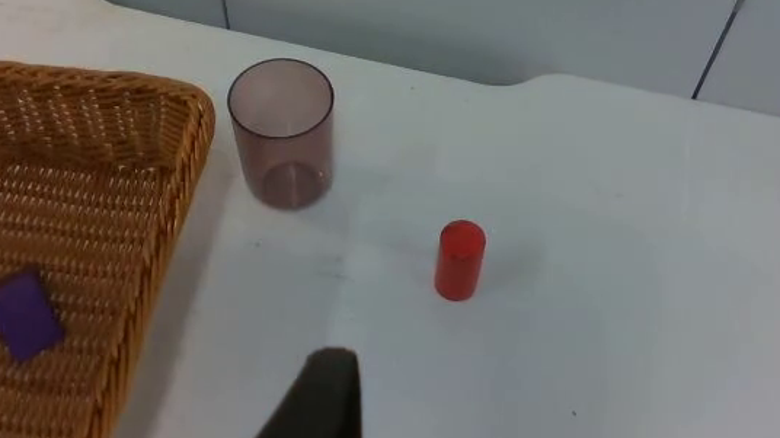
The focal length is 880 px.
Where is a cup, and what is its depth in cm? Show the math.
Pixel: (280, 101)
Edges: (281, 58), (281, 208)
Size in pixels = 208 − 58 = 150 px
Real size ≈ 10.9 cm
Distance from the camera = focal length × real size ÷ size in pixels = 880 × 10.9 ÷ 150 = 63.9 cm
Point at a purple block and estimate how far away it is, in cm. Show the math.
Pixel: (15, 301)
Edges: (3, 278), (44, 350)
Size in pixels = √((44 − 3)² + (350 − 278)²) = 83 px
Real size ≈ 5.4 cm
Distance from the camera = focal length × real size ÷ size in pixels = 880 × 5.4 ÷ 83 = 57.3 cm
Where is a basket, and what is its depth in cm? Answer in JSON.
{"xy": [70, 168], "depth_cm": 64.5}
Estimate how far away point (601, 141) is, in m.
0.70
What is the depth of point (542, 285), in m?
0.62
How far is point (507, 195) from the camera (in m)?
0.67
